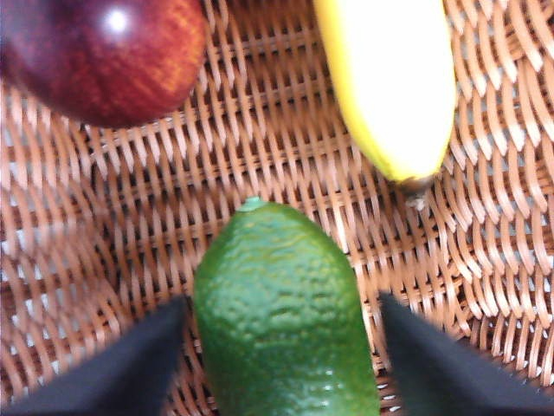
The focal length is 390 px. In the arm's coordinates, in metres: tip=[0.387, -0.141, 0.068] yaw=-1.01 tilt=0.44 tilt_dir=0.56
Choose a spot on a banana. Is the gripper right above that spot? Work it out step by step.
Banana: at (387, 47)
Spot straight below the gripper: (286, 303)
Error right in the picture ≈ 0.031 m
Error up in the picture ≈ 0.078 m
Picture right, in the arm's axes = (cos(yaw), sin(yaw)) = (cos(-1.01), sin(-1.01)) = (0.532, -0.847)
Picture up, in the arm's axes = (-sin(yaw), cos(yaw)) = (0.847, 0.532)
Move = error right * picture right + error up * picture up = 0.031 * (0.532, -0.847) + 0.078 * (0.847, 0.532) = (0.083, 0.015) m
Goal = tip + move = (0.387, -0.141) + (0.083, 0.015) = (0.470, -0.126) m
Distance to move = sqrt(0.083^2 + 0.015^2) = 0.084 m
Lined up (within 0.02 m)? 0.084 >= 0.02, so no
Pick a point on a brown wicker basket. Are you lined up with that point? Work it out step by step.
Brown wicker basket: at (112, 214)
Spot straight below the gripper: (286, 303)
Error right in the picture ≈ -0.067 m
Error up in the picture ≈ 0.030 m
Picture right, in the arm's axes = (cos(yaw), sin(yaw)) = (cos(-1.01), sin(-1.01)) = (0.532, -0.847)
Picture up, in the arm's axes = (-sin(yaw), cos(yaw)) = (0.847, 0.532)
Move = error right * picture right + error up * picture up = -0.067 * (0.532, -0.847) + 0.030 * (0.847, 0.532) = (-0.010, 0.073) m
Goal = tip + move = (0.387, -0.141) + (-0.010, 0.073) = (0.377, -0.068) m
Distance to move = sqrt((-0.010)^2 + 0.073^2) = 0.074 m
Lined up (within 0.02 m)? 0.074 >= 0.02, so no
